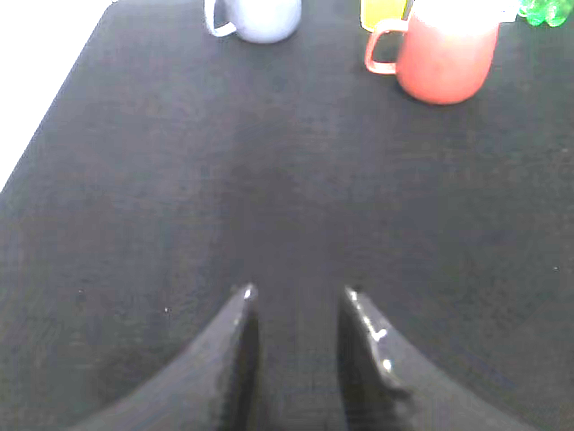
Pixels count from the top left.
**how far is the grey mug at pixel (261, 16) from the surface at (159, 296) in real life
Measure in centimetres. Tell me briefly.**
About 33.7cm.

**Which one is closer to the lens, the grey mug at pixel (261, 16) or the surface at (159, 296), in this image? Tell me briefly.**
The surface at (159, 296) is the nearer one.

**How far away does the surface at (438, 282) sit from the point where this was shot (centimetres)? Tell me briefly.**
I'd estimate 30.8cm.

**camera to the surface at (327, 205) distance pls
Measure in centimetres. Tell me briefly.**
It's 35.6cm away.

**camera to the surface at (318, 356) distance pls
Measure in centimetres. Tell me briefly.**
Somewhere near 27.7cm.

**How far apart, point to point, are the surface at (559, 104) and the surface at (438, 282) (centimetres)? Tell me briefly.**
Best guess: 25.5cm.

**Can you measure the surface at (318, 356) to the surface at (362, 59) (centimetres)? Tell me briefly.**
~34.2cm

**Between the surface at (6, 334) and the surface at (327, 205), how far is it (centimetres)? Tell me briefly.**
approx 24.1cm

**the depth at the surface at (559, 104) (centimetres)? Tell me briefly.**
43.6cm.

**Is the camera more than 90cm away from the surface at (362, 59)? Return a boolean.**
false

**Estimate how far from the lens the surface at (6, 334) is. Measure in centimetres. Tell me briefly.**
29.2cm or so.

